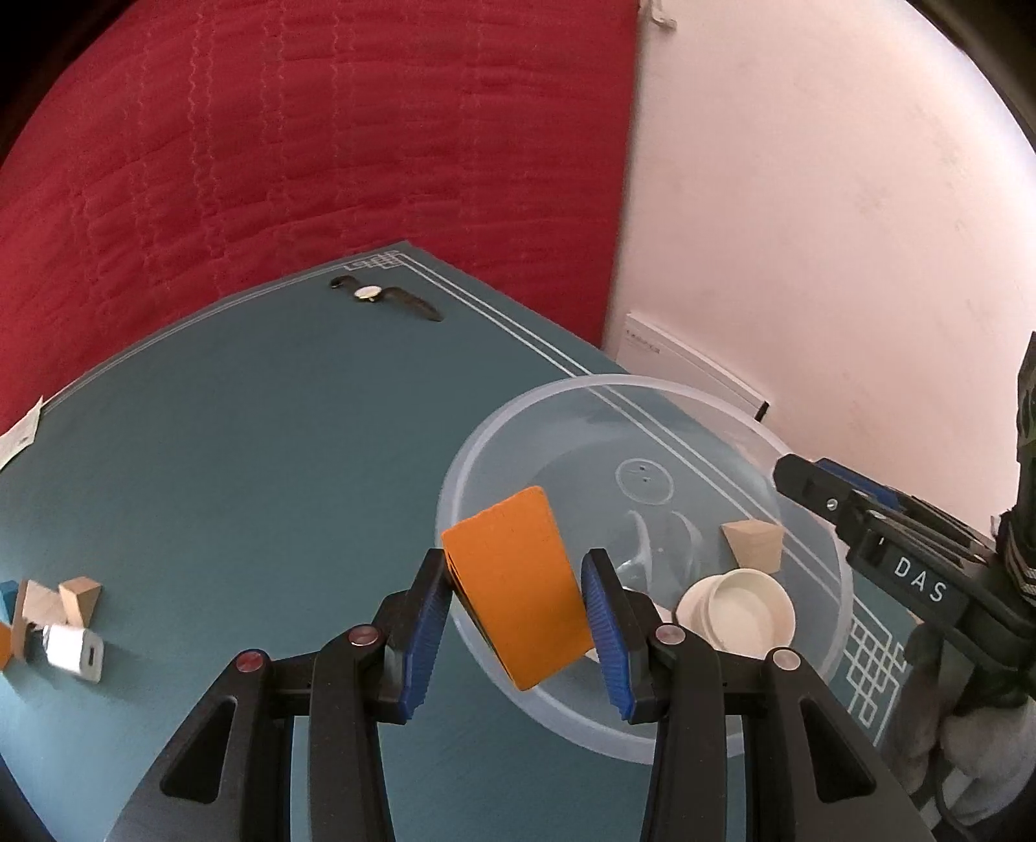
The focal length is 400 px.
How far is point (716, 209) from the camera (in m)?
0.592
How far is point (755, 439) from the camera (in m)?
0.234
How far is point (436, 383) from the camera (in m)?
0.293
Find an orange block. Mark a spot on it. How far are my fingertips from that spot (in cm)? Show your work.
Where the fingertips would meet: at (519, 559), depth ≈ 13.1 cm
Orange block: at (516, 586), depth ≈ 10.0 cm
Ahead = object depth - fingertip depth = 10.0 - 13.1 = -3.1 cm
Right of the fingertips ≈ -0.1 cm
Down from the fingertips ≈ -0.1 cm
Total distance = sqrt(ahead^2 + right^2 + down^2) = sqrt((-3.1)^2 + (-0.1)^2 + (-0.1)^2) = 3.1 cm
